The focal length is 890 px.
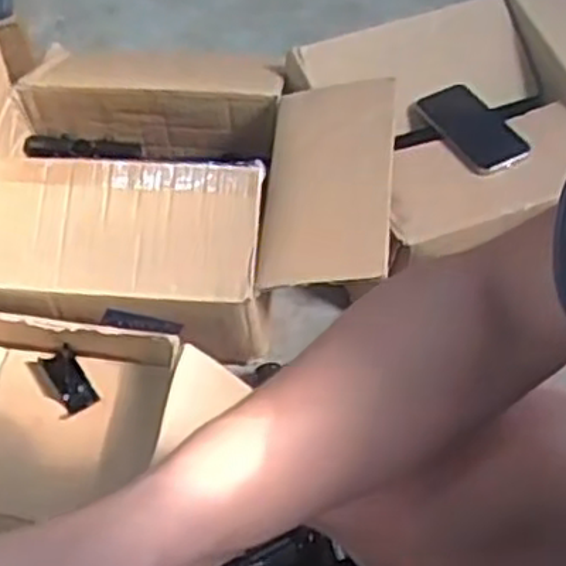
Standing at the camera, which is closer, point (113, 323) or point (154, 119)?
point (113, 323)

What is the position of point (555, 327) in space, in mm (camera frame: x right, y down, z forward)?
(137, 22, 439)

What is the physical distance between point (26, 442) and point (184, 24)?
701 mm

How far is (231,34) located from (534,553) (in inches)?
39.21

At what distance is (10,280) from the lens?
894 millimetres

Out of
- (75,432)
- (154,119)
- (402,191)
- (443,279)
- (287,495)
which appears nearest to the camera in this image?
(287,495)

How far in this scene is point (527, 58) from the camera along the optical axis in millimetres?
1142

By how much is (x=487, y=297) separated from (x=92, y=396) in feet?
1.765

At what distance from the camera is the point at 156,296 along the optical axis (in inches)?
34.67

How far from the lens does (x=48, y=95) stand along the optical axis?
3.403ft

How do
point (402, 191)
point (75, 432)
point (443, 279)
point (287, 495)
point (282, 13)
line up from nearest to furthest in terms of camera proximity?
point (287, 495)
point (443, 279)
point (75, 432)
point (402, 191)
point (282, 13)

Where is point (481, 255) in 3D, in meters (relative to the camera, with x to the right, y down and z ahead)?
(0.102, -0.014, 0.454)

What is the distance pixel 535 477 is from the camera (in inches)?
19.51

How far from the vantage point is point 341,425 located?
40.1 centimetres

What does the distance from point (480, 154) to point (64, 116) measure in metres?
0.479

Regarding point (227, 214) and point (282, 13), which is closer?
point (227, 214)

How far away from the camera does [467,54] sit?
43.98 inches

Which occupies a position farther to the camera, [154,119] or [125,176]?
[154,119]

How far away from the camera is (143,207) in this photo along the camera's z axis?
2.918ft

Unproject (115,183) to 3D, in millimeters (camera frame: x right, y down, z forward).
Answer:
(-169, -100, 915)

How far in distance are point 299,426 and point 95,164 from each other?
0.586 m

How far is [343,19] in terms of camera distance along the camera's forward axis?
135.5 cm

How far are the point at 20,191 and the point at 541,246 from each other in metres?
0.617
